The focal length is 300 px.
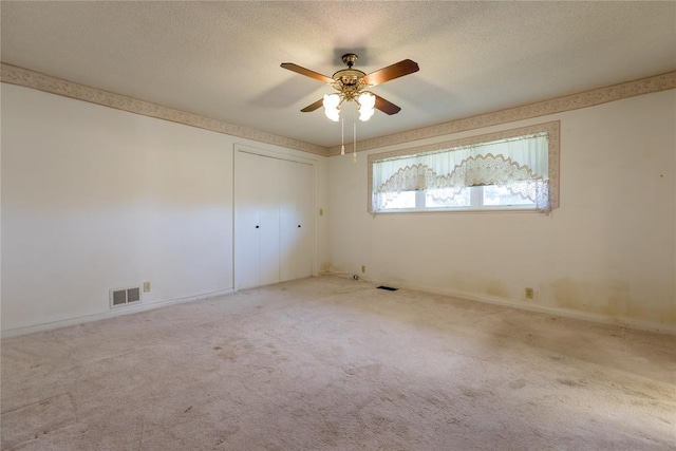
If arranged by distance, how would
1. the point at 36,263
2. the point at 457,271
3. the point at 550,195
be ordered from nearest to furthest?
the point at 36,263 < the point at 550,195 < the point at 457,271

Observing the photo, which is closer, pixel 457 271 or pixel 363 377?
pixel 363 377

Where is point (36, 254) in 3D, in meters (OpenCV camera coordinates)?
(-2.84, 0.27, 2.86)

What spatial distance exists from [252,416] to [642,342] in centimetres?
324

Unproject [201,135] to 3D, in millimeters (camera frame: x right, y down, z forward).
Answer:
(-1820, -1195, 4047)

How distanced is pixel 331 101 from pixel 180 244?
2702mm

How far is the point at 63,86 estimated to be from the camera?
2982 mm

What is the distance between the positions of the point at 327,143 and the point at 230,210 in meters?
2.09

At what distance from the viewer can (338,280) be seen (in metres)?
5.25

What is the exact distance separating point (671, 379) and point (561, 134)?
245 cm

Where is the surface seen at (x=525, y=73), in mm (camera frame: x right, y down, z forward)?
(1717, -1393, 2785)

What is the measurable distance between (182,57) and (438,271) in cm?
386

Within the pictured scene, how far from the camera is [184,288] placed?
12.8 feet

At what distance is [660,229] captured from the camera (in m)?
2.87

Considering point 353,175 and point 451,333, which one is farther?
point 353,175

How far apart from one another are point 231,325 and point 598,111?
4359mm

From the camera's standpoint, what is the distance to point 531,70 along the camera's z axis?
8.94 feet

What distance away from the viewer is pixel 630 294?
9.87 ft

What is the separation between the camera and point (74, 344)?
2572mm

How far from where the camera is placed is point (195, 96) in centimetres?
335

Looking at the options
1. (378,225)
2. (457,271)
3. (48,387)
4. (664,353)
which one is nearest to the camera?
(48,387)

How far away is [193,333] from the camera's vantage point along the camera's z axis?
9.32 feet

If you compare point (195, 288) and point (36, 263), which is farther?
point (195, 288)
